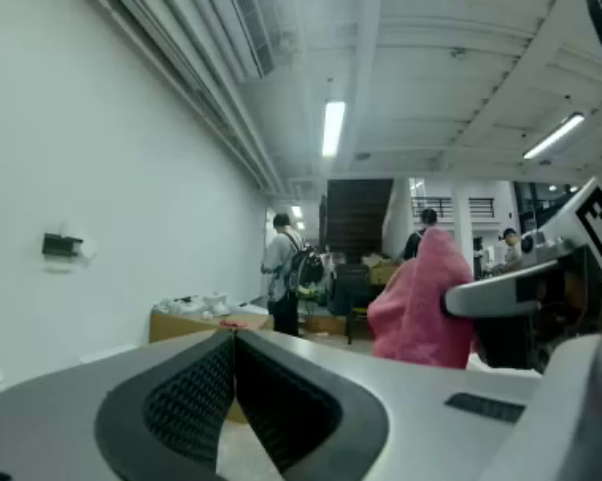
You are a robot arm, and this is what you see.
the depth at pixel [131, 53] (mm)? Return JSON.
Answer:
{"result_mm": 1012}
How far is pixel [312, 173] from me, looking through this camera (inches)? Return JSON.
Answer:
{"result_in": 164.3}
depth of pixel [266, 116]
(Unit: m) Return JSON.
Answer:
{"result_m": 2.646}
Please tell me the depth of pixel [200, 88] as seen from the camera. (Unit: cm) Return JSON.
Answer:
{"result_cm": 171.9}
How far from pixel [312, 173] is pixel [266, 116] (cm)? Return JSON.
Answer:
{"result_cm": 167.0}
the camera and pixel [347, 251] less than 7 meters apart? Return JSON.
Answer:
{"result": true}
